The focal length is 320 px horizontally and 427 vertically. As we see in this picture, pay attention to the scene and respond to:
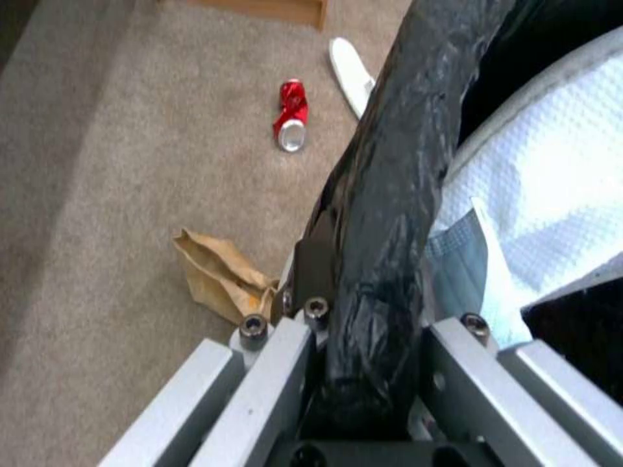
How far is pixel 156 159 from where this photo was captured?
0.559 meters

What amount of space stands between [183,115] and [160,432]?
621 mm

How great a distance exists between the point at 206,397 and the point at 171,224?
491 millimetres

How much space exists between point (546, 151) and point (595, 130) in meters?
0.019

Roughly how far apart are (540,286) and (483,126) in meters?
0.068

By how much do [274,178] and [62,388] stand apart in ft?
1.271

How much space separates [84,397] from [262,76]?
539mm

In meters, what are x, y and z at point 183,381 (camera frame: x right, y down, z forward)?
(-0.030, 0.026, 0.074)

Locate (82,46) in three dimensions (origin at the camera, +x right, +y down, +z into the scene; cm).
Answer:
(-45.8, -27.9, 62.9)

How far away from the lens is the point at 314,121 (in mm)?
669

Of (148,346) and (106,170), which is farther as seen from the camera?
(106,170)

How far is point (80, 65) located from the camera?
609 millimetres

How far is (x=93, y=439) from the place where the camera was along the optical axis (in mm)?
387

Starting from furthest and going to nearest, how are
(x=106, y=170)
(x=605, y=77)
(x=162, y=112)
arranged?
1. (x=162, y=112)
2. (x=106, y=170)
3. (x=605, y=77)

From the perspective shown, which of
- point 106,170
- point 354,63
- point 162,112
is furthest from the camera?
point 354,63

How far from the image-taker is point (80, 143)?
54.3cm

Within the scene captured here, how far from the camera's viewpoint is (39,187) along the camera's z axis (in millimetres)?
498

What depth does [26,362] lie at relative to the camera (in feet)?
1.327

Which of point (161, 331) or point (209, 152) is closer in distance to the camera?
point (161, 331)

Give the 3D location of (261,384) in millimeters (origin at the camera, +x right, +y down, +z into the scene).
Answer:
(-11, 25, 71)

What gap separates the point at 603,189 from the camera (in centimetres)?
14.6

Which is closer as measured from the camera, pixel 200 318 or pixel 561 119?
pixel 561 119

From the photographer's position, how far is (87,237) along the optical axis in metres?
0.482
